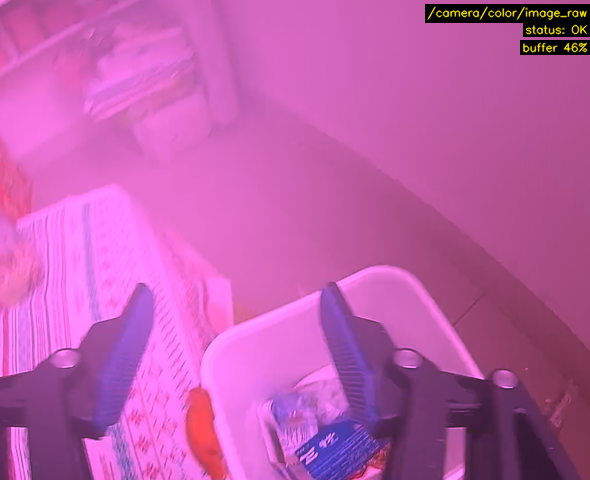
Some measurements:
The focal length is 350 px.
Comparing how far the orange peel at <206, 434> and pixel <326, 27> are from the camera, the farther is pixel <326, 27>.
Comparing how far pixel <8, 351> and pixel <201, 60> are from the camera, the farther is pixel <201, 60>.
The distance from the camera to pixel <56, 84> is 94 centimetres.
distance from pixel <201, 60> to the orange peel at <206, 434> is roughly 87 centimetres
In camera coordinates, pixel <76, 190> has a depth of 96 centimetres.
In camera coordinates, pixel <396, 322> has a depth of 37 centimetres.
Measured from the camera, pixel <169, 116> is 86 centimetres away.
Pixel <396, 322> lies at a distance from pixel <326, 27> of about 52 centimetres.
